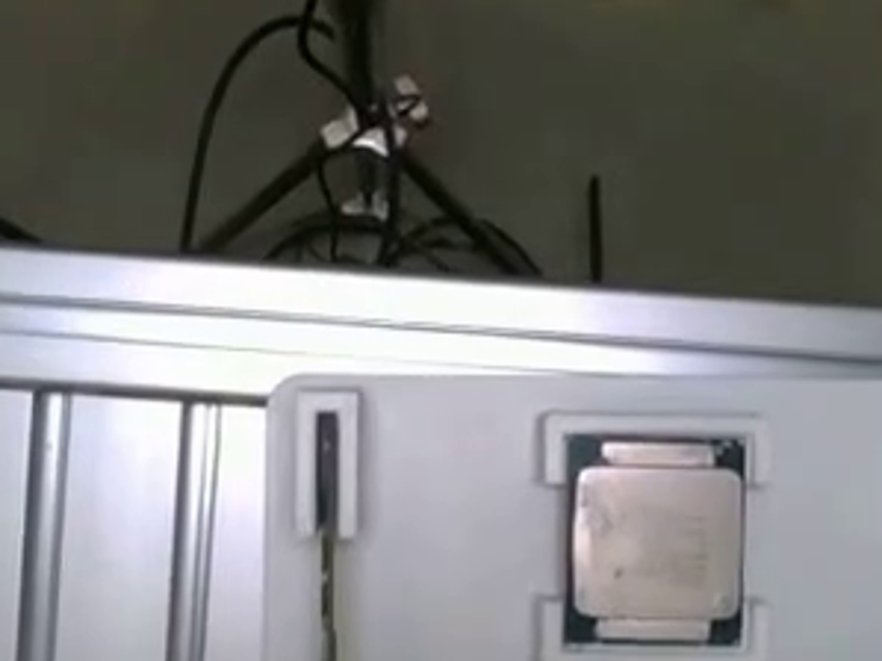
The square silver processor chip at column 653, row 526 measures 4.2 cm across.
